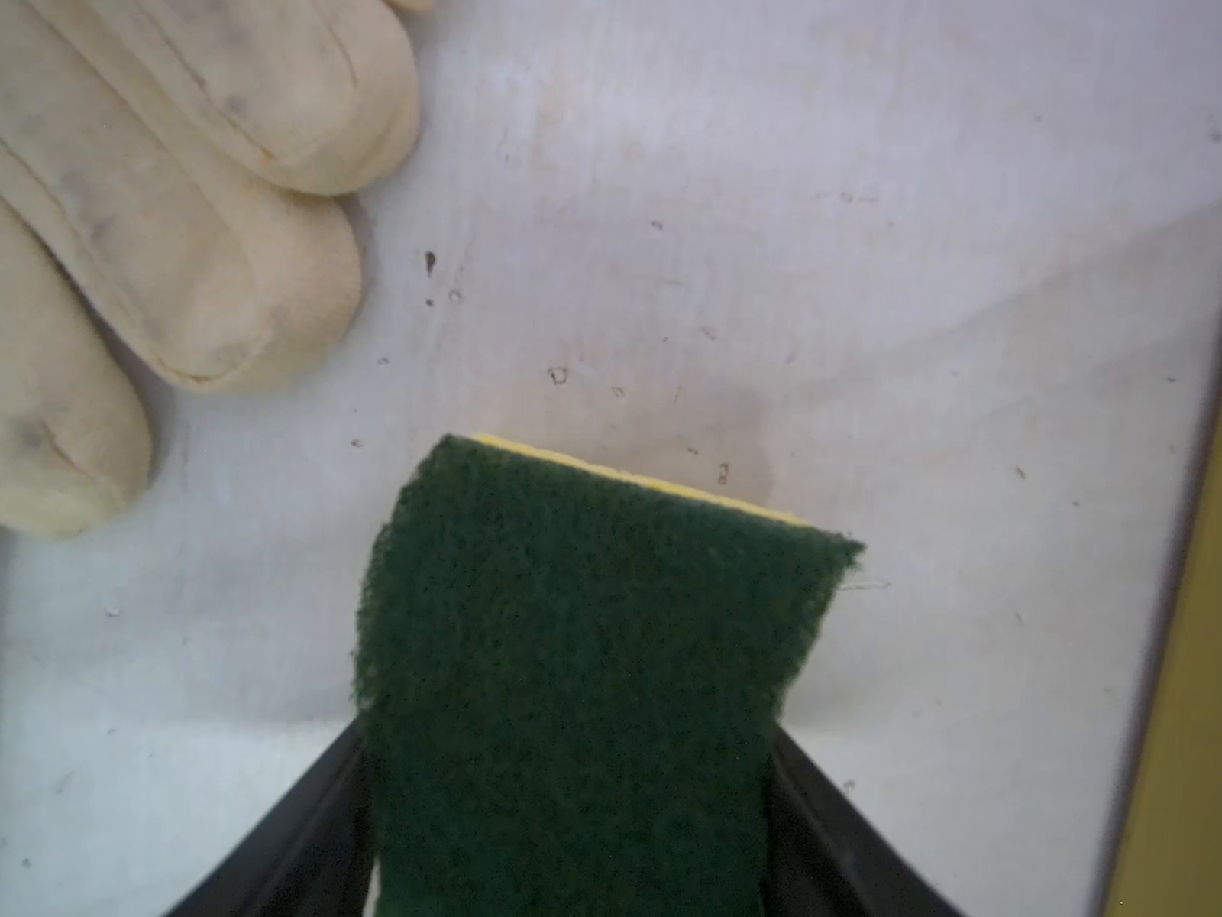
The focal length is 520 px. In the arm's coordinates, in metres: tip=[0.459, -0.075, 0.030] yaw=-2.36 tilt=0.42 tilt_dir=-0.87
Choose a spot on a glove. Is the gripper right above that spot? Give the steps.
Glove: at (114, 141)
Where the gripper would land: (568, 742)
Error right in the picture ≈ -0.074 m
Error up in the picture ≈ 0.099 m
Picture right, in the arm's axes = (cos(yaw), sin(yaw)) = (cos(-2.36), sin(-2.36)) = (-0.710, -0.704)
Picture up, in the arm's axes = (-sin(yaw), cos(yaw)) = (0.704, -0.710)
Move = error right · picture right + error up · picture up = -0.074 · (-0.710, -0.704) + 0.099 · (0.704, -0.710) = (0.122, -0.018) m
Goal = tip + move = (0.459, -0.075) + (0.122, -0.018) = (0.581, -0.093) m
Distance to move = √(0.122² + (-0.018)²) = 0.123 m
Lined up (within 0.02 m)? 0.123 ≥ 0.02, so no
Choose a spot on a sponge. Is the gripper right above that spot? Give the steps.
Sponge: at (588, 619)
Where the gripper would land: (568, 742)
Error right in the picture ≈ 0.002 m
Error up in the picture ≈ 0.029 m
Picture right, in the arm's axes = (cos(yaw), sin(yaw)) = (cos(-2.36), sin(-2.36)) = (-0.710, -0.704)
Picture up, in the arm's axes = (-sin(yaw), cos(yaw)) = (0.704, -0.710)
Move = error right · picture right + error up · picture up = 0.002 · (-0.710, -0.704) + 0.029 · (0.704, -0.710) = (0.019, -0.022) m
Goal = tip + move = (0.459, -0.075) + (0.019, -0.022) = (0.478, -0.097) m
Distance to move = √(0.019² + (-0.022)²) = 0.029 m
Lined up (within 0.02 m)? 0.029 ≥ 0.02, so no
